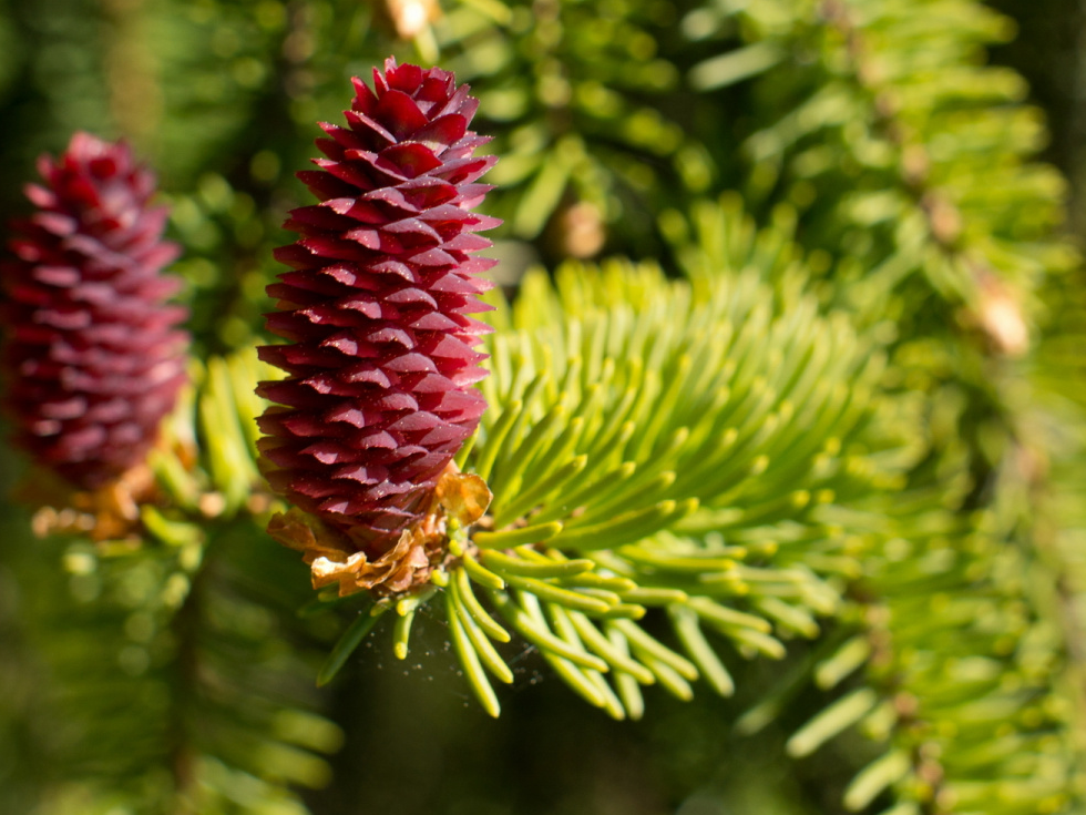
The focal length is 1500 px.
Prompt: What would you say the width of the red pine cone at (379, 311) is? Answer in inches.
Response: 0.8

Prompt: If you measured the red pine cone at (379, 311) with a tape, what would you get along its longest side? Answer in inches.
Response: 1.7

Prompt: depth of the red pine cone at (379, 311)
Answer in inches.
Response: 5.2

